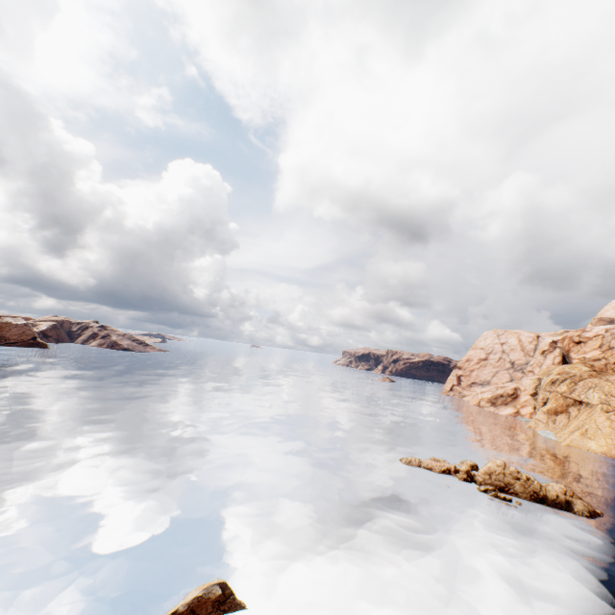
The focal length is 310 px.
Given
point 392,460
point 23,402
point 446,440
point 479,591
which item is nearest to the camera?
point 479,591

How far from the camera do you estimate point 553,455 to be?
4669 cm

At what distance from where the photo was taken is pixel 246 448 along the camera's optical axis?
110 feet

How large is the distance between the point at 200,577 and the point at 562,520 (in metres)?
29.4

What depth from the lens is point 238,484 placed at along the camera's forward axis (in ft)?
82.3

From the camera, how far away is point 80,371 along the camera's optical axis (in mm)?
66625

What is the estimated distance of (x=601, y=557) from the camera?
21.3 meters

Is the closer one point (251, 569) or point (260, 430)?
point (251, 569)

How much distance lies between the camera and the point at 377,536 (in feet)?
67.1

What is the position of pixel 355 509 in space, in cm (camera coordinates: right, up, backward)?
(364, -1546, -2350)

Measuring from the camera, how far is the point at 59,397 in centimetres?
4422

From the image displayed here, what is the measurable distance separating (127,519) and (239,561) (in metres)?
7.80

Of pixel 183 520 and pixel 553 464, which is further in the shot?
pixel 553 464

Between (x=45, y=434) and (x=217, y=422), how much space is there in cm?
1813

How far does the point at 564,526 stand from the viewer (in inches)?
990

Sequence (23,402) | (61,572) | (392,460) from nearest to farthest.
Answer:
(61,572) → (392,460) → (23,402)

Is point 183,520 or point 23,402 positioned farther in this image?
point 23,402

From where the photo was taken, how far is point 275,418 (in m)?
47.8

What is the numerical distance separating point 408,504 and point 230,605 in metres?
16.9

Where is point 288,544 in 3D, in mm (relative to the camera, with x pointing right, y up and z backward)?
(-1128, -14263, -18516)

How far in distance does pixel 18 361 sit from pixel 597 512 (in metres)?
100

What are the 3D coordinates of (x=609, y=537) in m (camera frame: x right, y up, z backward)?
(23.80, -18.13, -24.22)

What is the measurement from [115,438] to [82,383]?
101ft
